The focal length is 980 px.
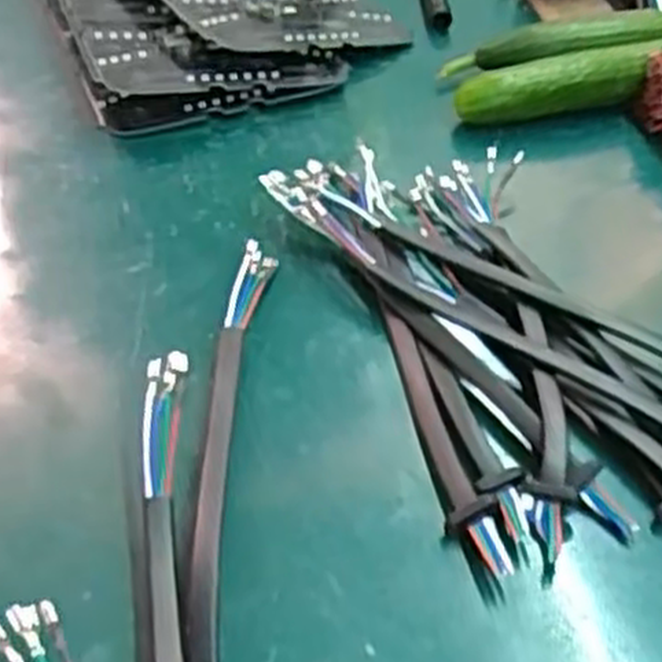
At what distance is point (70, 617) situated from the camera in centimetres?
32.4

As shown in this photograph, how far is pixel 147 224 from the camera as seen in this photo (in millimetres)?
456

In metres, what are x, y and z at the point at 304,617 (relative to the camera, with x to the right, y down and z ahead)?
(-0.007, 0.090, 0.322)

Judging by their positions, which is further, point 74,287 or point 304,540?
point 74,287

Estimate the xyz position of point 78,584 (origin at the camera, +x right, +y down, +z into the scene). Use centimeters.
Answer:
(-7.8, 7.9, 33.1)

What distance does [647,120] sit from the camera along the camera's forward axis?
1.663 ft

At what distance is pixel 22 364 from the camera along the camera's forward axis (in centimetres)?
39.6

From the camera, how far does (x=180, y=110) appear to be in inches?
20.23

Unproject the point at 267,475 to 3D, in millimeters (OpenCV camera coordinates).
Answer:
(-22, 51, 361)

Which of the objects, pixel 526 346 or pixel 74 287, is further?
pixel 74 287

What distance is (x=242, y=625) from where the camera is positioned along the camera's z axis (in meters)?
0.322

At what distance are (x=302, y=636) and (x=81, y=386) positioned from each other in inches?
5.24

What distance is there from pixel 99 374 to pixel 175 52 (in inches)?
8.51

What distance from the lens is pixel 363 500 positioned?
349 mm

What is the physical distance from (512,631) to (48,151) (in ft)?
1.063

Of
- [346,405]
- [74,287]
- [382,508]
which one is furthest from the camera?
[74,287]

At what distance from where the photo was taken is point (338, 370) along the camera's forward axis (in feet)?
1.301

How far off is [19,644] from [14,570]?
4.1 centimetres

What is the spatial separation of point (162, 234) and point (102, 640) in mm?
195

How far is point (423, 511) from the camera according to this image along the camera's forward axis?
1.139 feet

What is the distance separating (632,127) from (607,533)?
25.5cm

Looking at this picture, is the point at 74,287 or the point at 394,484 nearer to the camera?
the point at 394,484

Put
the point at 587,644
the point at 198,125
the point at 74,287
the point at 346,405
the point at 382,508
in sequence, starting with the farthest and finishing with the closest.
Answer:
the point at 198,125
the point at 74,287
the point at 346,405
the point at 382,508
the point at 587,644
